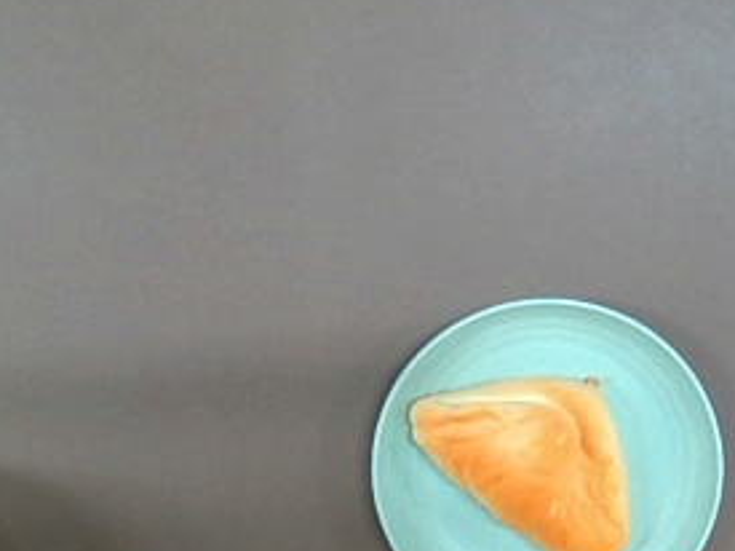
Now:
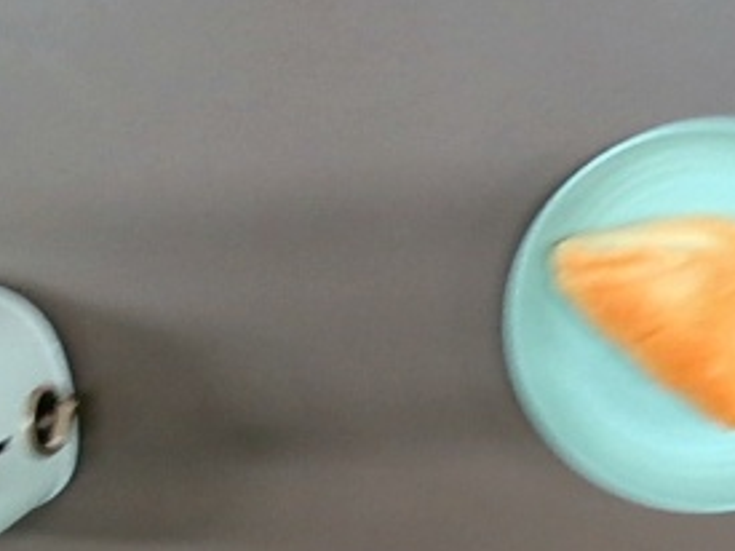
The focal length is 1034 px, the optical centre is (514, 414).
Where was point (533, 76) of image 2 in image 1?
[390, 261]
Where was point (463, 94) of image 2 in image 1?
[330, 276]
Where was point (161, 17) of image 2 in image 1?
[61, 208]
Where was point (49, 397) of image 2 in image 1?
out of view
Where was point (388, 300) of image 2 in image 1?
[263, 455]
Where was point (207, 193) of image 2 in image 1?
[97, 360]
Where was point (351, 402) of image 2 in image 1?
[228, 548]
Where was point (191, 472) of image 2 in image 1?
out of view
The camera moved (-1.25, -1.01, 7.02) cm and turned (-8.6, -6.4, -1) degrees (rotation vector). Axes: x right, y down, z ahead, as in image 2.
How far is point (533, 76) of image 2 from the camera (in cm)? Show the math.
In image 1: (390, 261)
Lens distortion: small
Corrected for the turn = (390, 261) rotated by (8.6, 6.4, 1) degrees = (508, 98)
Shift in x = 508 − 533 = -25 px
Pixels from centre = 508 − 514 = -6 px
Depth = (focal length × move right − pixels from centre × move ahead) ÷ shift = (1034 × (-1.25) − (-6) × 7.02) ÷ (-25) = (-1292.5 − (-42.12)) ÷ (-25) = -1250.38 ÷ (-25) = 50.0 cm
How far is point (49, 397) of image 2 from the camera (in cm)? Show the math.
In image 1: out of view, so can't triangulate
Estimated depth ≈ 56.0 cm
